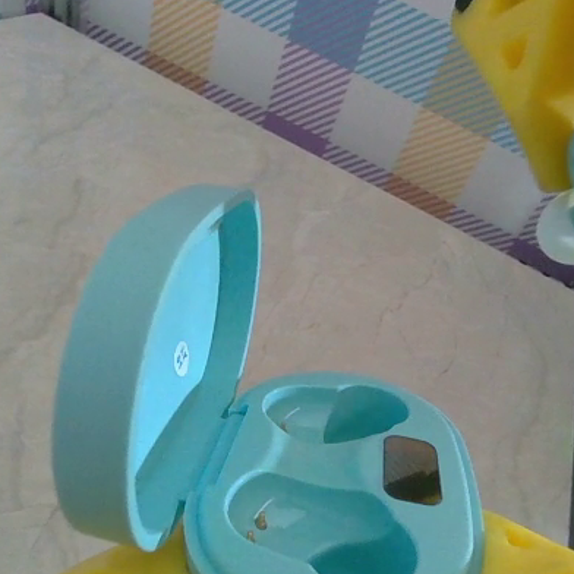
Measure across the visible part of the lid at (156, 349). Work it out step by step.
Actual span ≈ 4.5 cm
Edge pixels: (103, 536), (203, 187)
Apparent span = sqrt((203 - 103)^2 + (536 - 187)^2) = 363 px
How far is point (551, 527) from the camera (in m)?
0.386
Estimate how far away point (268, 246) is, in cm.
50.0
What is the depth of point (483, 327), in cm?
52.4
